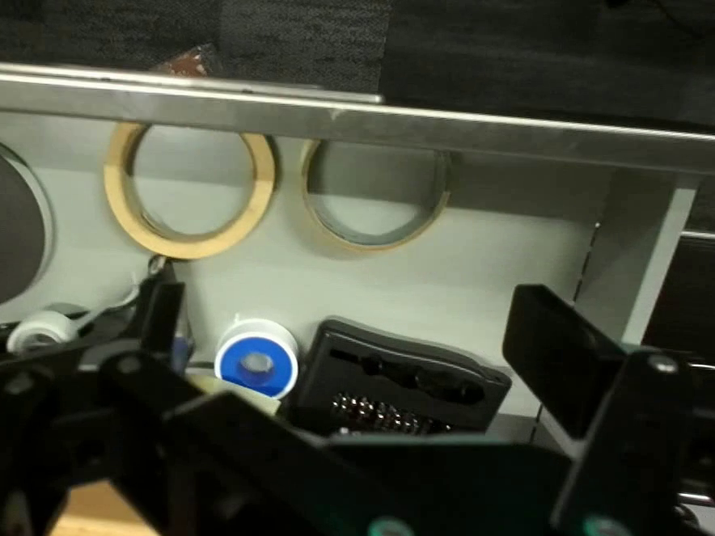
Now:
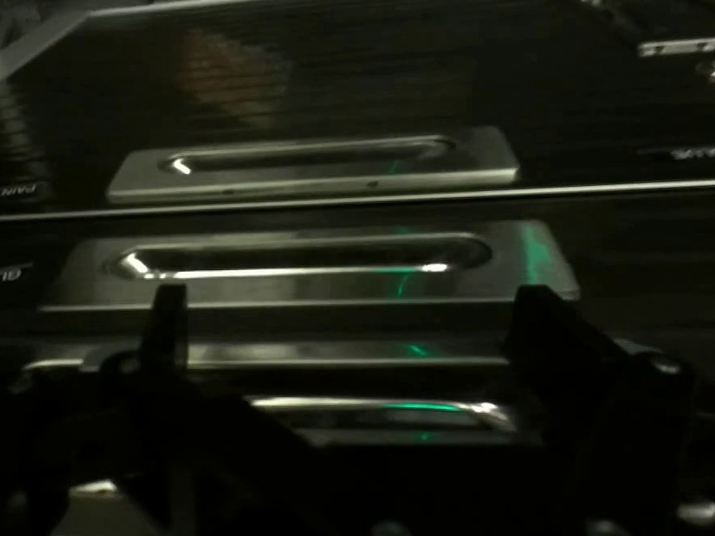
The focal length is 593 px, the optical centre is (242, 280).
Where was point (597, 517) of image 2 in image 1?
on the gripper
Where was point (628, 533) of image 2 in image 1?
on the gripper
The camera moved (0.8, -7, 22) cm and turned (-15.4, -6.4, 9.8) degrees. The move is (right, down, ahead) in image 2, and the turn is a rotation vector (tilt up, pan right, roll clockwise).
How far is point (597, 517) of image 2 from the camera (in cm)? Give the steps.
Same point in image 1: it moves with the camera, so can't triangulate
Estimated depth ≈ 7.0 cm
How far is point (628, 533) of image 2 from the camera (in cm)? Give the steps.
Same point in image 1: it moves with the camera, so can't triangulate
Estimated depth ≈ 6.8 cm
